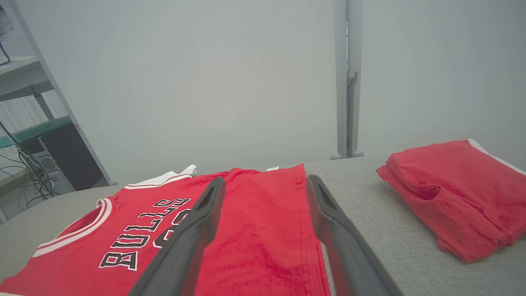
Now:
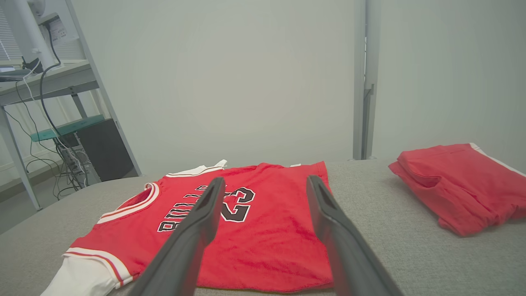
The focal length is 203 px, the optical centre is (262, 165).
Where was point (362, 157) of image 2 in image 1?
[347, 152]
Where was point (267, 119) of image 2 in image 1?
[244, 115]
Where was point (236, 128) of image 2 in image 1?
[210, 126]
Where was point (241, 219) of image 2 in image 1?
hidden
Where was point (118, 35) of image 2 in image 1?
[67, 25]
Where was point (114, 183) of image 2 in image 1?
[68, 198]
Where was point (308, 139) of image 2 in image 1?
[289, 136]
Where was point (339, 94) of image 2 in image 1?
[320, 85]
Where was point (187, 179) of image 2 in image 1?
[148, 192]
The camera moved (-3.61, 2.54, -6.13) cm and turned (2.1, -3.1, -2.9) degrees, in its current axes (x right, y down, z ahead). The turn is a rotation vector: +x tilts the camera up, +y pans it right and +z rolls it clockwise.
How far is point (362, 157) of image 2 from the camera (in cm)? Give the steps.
In image 1: (347, 152)
Lens distortion: small
With the camera's turn undone = (347, 152) rotated by (-2.1, 3.1, 2.9) degrees = (360, 164)
Disparity in y = 164 - 157 = 7 px, too small to triangulate
Estimated depth ≈ 75.1 cm
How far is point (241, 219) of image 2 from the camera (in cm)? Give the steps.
In image 1: hidden, so can't triangulate
Estimated depth ≈ 31.4 cm
